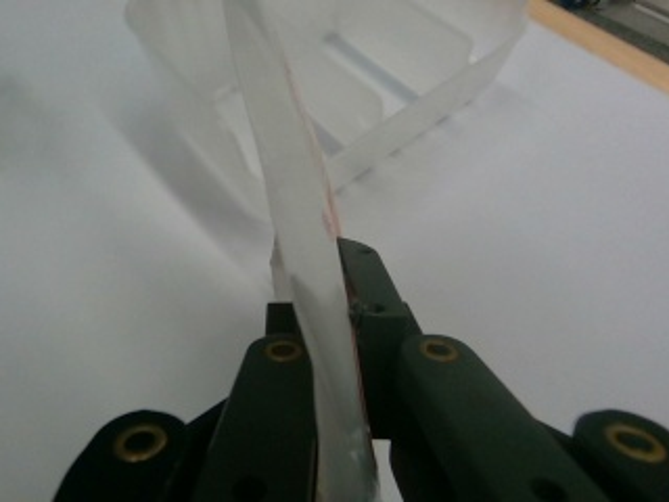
Input: is the container at (x=391, y=84) closer than 80 cm to the camera
Output: yes
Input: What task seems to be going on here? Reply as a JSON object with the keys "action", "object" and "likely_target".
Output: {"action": "holding an object, perhaps to place it", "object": "thin whitish item with a reddish edge", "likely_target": "translucent plastic container"}
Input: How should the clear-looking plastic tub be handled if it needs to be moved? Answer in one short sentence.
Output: Grip it gently by one wall so the thin plastic doesn't bend or crack.
Input: What distance is the point at (x=256, y=398) from the camera at? Answer in cm.
Output: 6.2 cm.
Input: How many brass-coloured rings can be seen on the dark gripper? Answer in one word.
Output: Four
Input: Distance between the point at (x=93, y=214) and the container at (x=391, y=84) please
Answer in cm.
Output: Around 23.6 cm, point to point.
